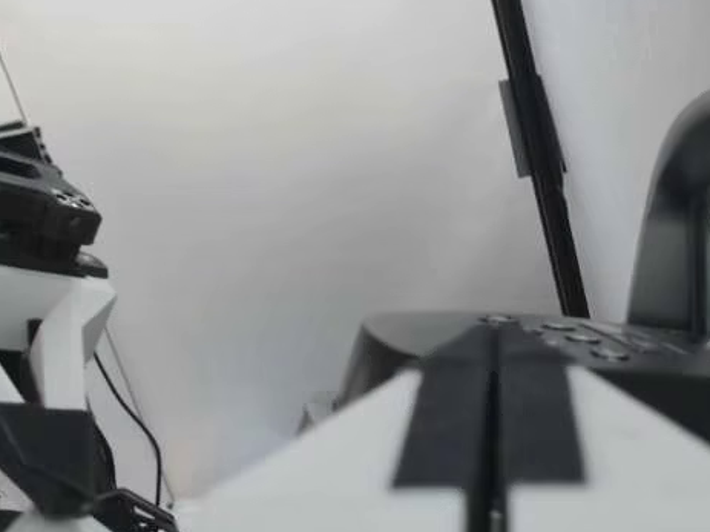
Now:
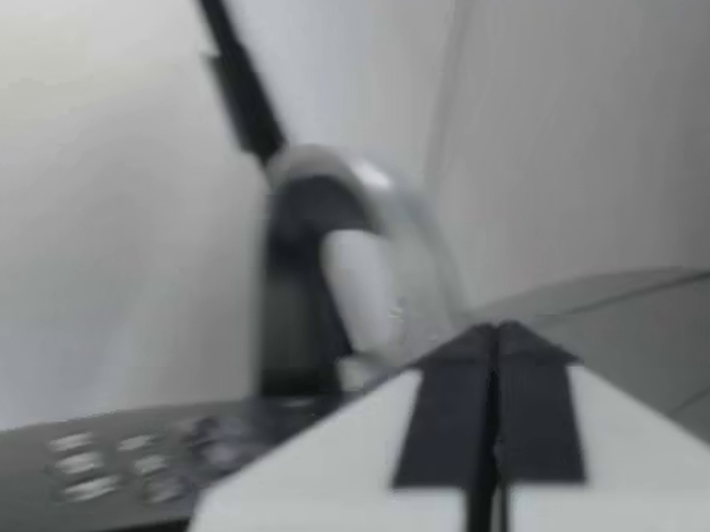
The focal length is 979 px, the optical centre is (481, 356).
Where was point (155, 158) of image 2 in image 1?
[441, 181]
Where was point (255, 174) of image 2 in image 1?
[529, 204]
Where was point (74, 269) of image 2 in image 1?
[353, 275]
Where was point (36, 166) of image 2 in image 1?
[336, 178]
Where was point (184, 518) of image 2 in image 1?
[631, 369]
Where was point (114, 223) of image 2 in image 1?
[395, 237]
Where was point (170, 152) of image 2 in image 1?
[456, 176]
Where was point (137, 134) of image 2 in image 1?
[428, 157]
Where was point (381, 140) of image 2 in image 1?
hidden
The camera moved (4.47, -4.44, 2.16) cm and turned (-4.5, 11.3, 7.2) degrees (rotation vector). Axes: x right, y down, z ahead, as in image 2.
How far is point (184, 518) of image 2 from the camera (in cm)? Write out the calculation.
Match in image 1: (631, 369)
Lens distortion: small
With the camera's turn undone = (631, 369) rotated by (4.5, -11.3, -7.2) degrees = (433, 286)
Parallax in x = 433 - 184 = 249 px
Pixels from centre = 433 - 481 = -48 px
Depth = (focal length * move right - pixels from centre * move ahead) / parallax = (979 * 4.47 - (-48) * 2.16) / 249 = (4376.13 - (-103.68)) / 249 = 4479.81 / 249 = 18.0 cm
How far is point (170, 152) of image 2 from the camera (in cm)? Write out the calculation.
Match in image 1: (456, 176)
Lens distortion: small
With the camera's turn undone = (456, 176) rotated by (4.5, -11.3, -7.2) degrees = (229, 106)
Parallax in x = 229 - 170 = 59 px
Pixels from centre = 229 - 481 = -252 px
Depth = (focal length * move right - pixels from centre * move ahead) / parallax = (979 * 4.47 - (-252) * 2.16) / 59 = (4376.13 - (-544.32)) / 59 = 4920.45 / 59 = 83.4 cm
